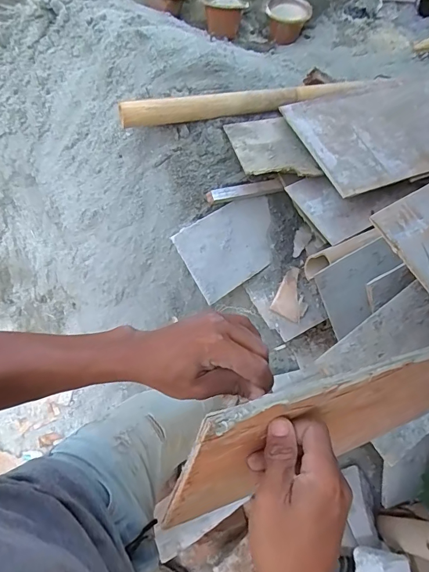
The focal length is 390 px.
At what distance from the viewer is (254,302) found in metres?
1.146

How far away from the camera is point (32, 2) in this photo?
129.1 centimetres

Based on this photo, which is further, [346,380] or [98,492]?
[98,492]

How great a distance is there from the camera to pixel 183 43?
1.062m

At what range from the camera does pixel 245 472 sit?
40.2 cm

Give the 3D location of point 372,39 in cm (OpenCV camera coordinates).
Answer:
(81.0, -125.8, 193.9)

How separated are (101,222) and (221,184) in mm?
399

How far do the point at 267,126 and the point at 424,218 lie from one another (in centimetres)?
56.2

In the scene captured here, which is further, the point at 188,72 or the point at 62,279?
the point at 62,279

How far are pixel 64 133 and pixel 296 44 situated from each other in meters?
1.316

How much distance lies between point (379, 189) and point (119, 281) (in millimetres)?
814

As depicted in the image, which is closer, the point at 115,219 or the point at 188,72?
the point at 188,72

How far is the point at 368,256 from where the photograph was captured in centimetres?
95.2

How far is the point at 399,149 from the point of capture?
39.89 inches

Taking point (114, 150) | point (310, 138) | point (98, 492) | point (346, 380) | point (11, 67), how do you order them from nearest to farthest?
point (346, 380) < point (98, 492) < point (310, 138) < point (114, 150) < point (11, 67)

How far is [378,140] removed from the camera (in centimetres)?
102.3

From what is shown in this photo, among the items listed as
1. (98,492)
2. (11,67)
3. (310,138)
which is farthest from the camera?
(11,67)

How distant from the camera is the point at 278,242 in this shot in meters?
1.148

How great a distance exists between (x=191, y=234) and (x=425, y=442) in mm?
808

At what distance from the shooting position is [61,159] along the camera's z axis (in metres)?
1.349

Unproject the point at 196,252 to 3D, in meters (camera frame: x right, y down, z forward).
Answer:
(-0.049, -0.093, 1.067)

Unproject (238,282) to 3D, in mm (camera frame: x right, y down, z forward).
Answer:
(70, -11, 1119)

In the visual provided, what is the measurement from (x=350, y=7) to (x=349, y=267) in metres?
1.751
